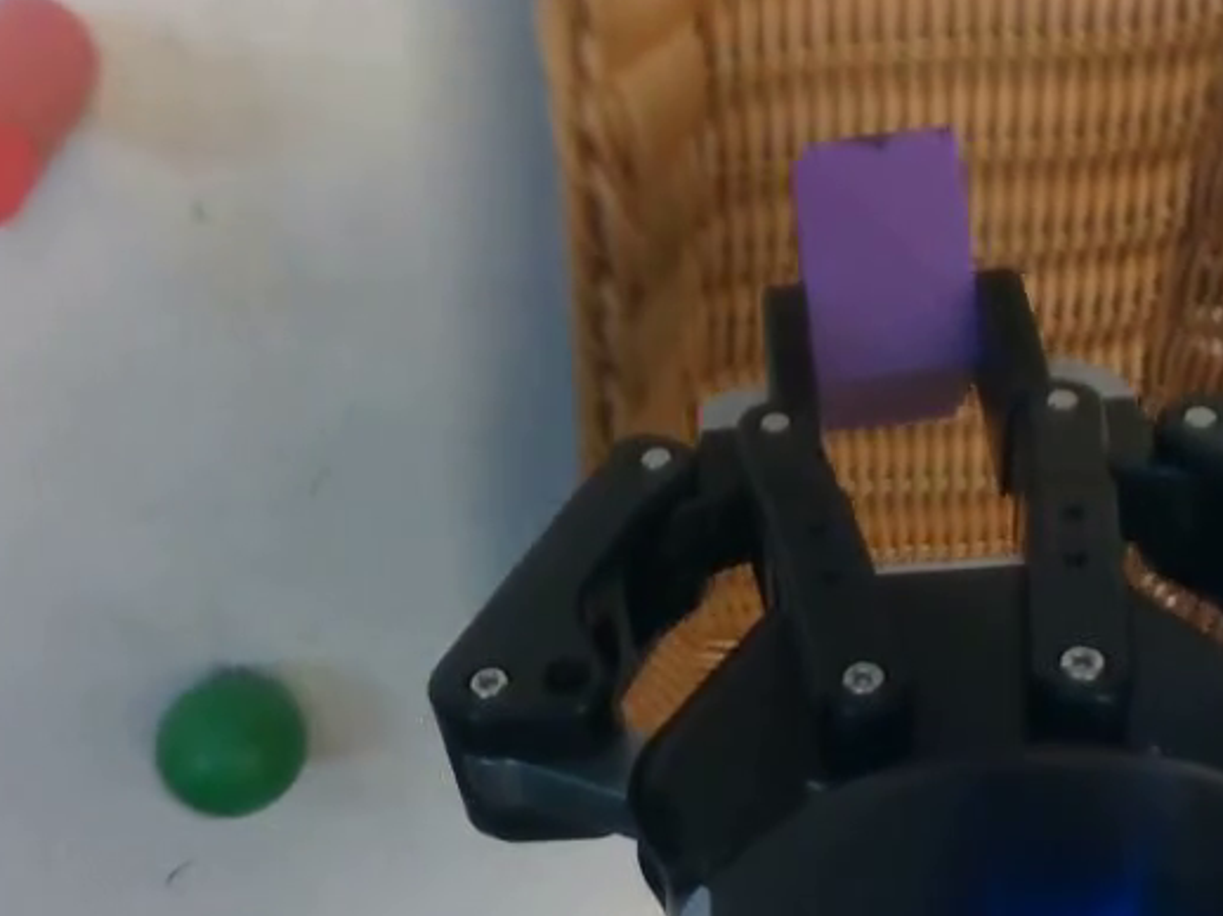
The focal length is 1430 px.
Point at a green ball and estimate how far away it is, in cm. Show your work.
Pixel: (230, 749)
Opposite edges: (195, 688), (270, 802)
Size in the image = sqrt((270 - 195)^2 + (802 - 688)^2) = 136 px
Real size: about 4.1 cm
Depth = focal length * real size / size in the image = 1430 * 4.1 / 136 = 43.1 cm
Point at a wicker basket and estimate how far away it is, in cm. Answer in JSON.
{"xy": [1200, 147], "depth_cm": 37.6}
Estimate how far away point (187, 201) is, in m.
0.360
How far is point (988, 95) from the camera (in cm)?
35.4
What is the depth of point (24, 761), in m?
0.466
